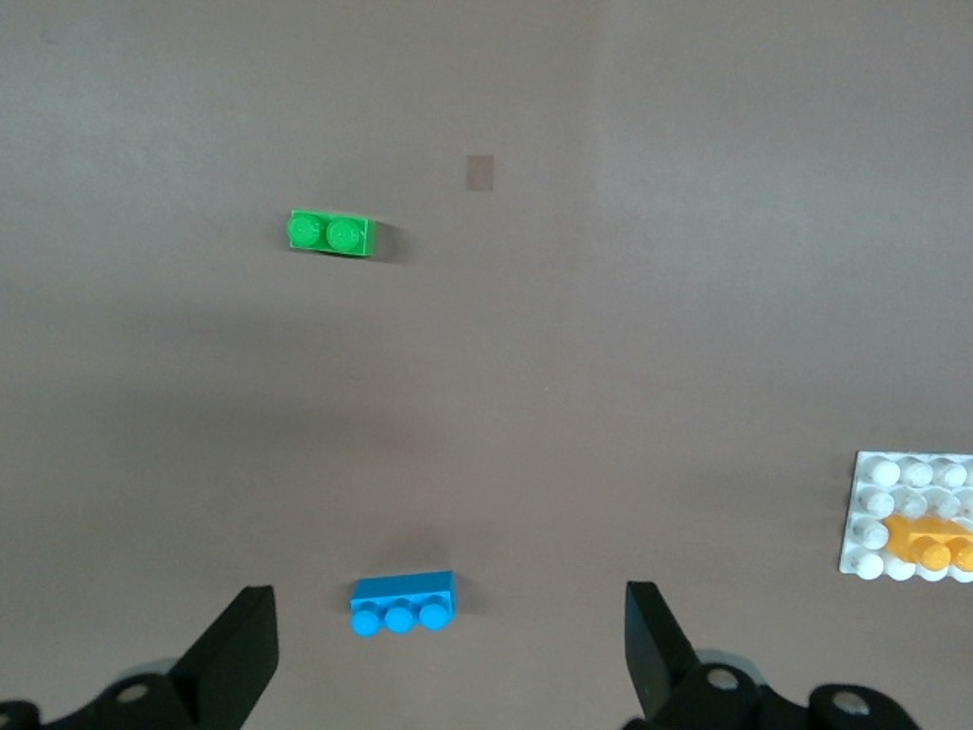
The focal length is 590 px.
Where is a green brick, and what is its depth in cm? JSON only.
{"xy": [323, 231], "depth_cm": 48.8}
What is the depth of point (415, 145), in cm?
51.1
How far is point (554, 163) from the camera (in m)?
0.52
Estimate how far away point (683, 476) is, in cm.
57.0
